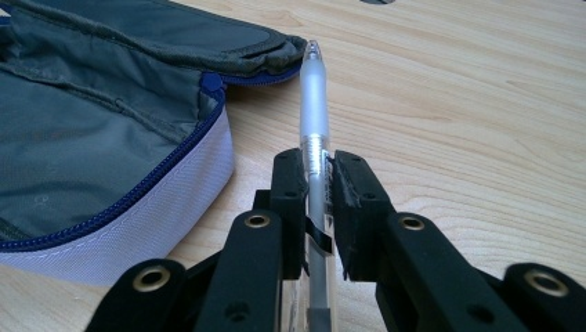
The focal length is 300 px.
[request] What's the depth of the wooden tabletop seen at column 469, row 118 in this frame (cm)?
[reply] 20.9 cm
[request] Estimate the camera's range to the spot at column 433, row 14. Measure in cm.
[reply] 28.3 cm
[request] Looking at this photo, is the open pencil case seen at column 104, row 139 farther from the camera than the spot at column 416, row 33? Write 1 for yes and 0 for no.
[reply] 0
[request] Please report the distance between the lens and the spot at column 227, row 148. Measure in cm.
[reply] 15.9 cm
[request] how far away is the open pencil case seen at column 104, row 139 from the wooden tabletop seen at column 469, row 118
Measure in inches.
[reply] 9.3 in
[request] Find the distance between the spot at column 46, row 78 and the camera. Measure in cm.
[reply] 19.7 cm
